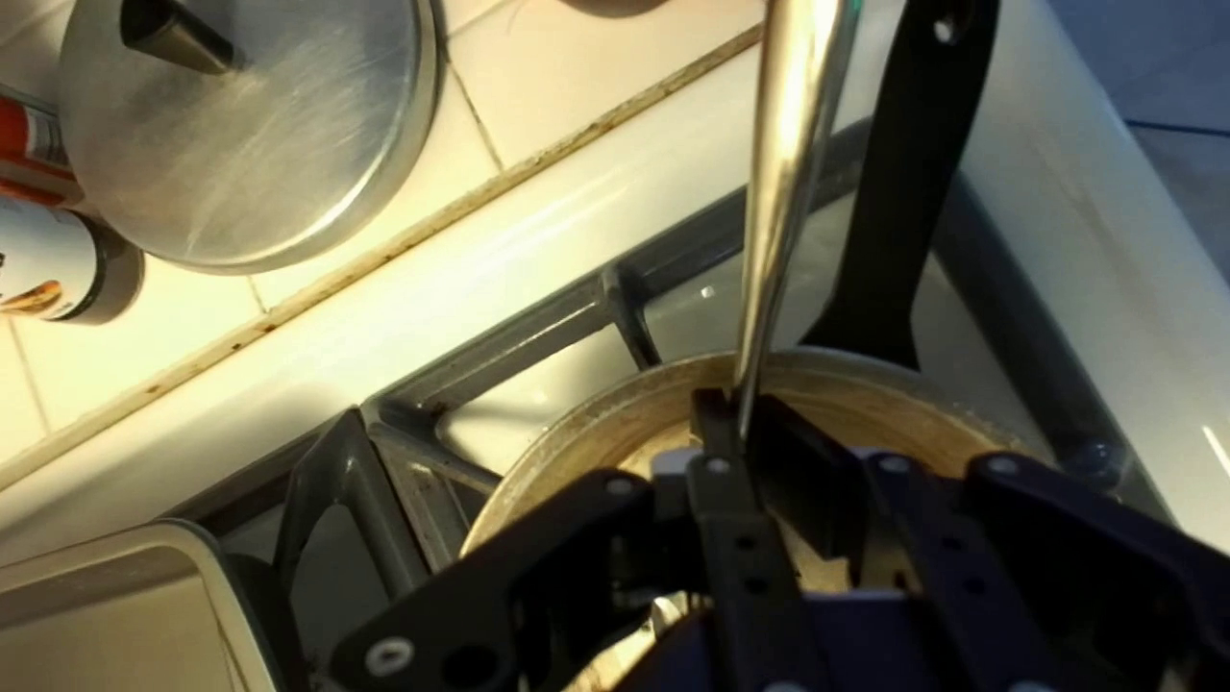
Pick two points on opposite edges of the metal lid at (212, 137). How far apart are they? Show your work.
True size: about 15.1 cm
Edges: (61, 137), (427, 137)
Apparent size = 427 - 61 = 366 px
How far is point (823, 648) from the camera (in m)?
0.082
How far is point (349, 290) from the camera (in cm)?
28.6
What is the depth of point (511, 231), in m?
0.272
